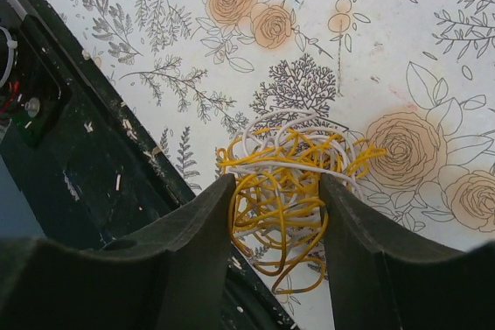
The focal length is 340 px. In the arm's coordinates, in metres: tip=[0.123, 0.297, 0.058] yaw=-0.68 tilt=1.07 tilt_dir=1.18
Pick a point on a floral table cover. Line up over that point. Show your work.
Floral table cover: at (436, 30)
Going straight down, the gripper lands at: (289, 182)
Gap right in the picture ≈ 0.065 m
Gap up in the picture ≈ 0.074 m
Picture right, in the arm's axes = (cos(yaw), sin(yaw)) = (cos(-0.68), sin(-0.68)) = (0.778, -0.629)
Picture up, in the arm's axes = (-sin(yaw), cos(yaw)) = (0.629, 0.778)
Move = gap right * picture right + gap up * picture up = 0.065 * (0.778, -0.629) + 0.074 * (0.629, 0.778) = (0.097, 0.017) m
Target = tip + move = (0.123, 0.297) + (0.097, 0.017) = (0.220, 0.314) m
Distance to move = sqrt(0.097^2 + 0.017^2) = 0.098 m
Already lined up (within 0.02 m)? 0.098 >= 0.02, so no
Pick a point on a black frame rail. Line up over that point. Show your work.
Black frame rail: at (131, 128)
Going straight down, the gripper lands at: (289, 182)
Gap right in the picture ≈ -0.162 m
Gap up in the picture ≈ 0.043 m
Picture right, in the arm's axes = (cos(yaw), sin(yaw)) = (cos(-0.68), sin(-0.68)) = (0.778, -0.629)
Picture up, in the arm's axes = (-sin(yaw), cos(yaw)) = (0.629, 0.778)
Move = gap right * picture right + gap up * picture up = -0.162 * (0.778, -0.629) + 0.043 * (0.629, 0.778) = (-0.099, 0.135) m
Target = tip + move = (0.123, 0.297) + (-0.099, 0.135) = (0.024, 0.432) m
Distance to move = sqrt((-0.099)^2 + 0.135^2) = 0.167 m
Already lined up (within 0.02 m)? 0.167 >= 0.02, so no
